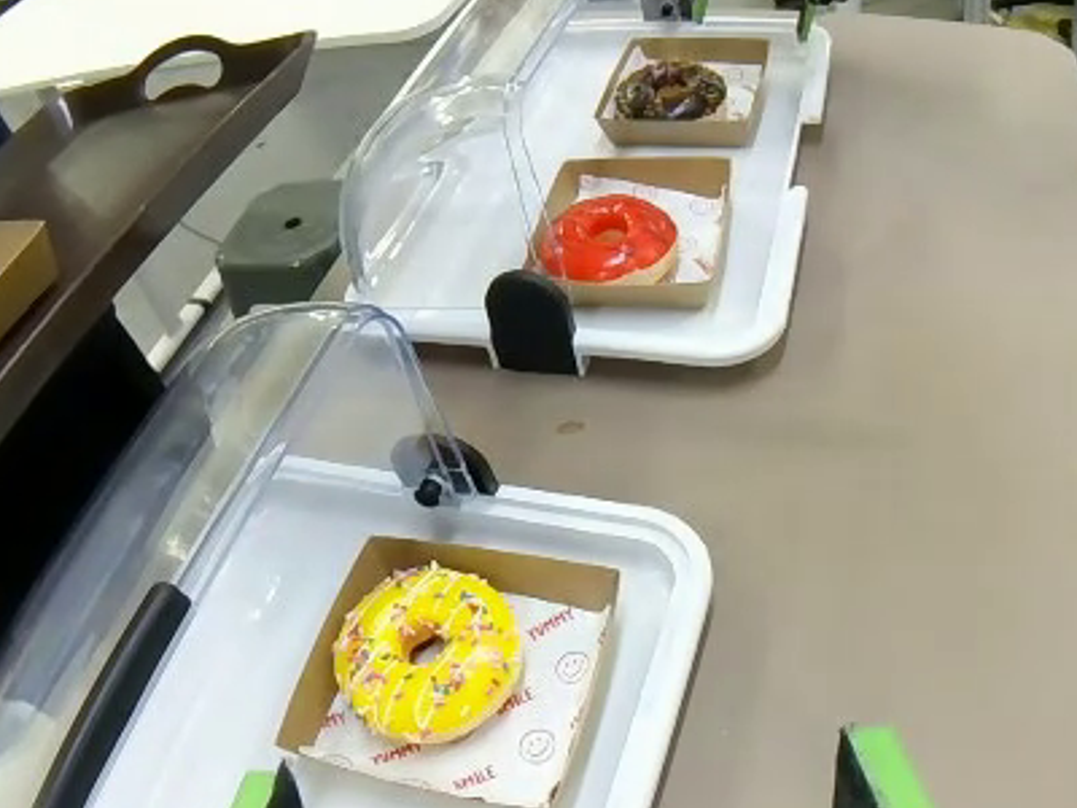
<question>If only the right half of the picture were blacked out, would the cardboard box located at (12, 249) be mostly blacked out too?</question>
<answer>no</answer>
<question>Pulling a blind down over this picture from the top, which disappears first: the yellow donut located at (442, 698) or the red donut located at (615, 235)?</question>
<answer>the red donut</answer>
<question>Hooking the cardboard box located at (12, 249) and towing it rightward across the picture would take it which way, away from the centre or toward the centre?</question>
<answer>toward the centre</answer>
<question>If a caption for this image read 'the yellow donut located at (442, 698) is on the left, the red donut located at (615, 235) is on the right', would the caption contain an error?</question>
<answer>no</answer>
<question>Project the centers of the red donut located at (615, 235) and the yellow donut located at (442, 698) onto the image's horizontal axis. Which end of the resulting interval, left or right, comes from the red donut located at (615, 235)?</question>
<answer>right</answer>
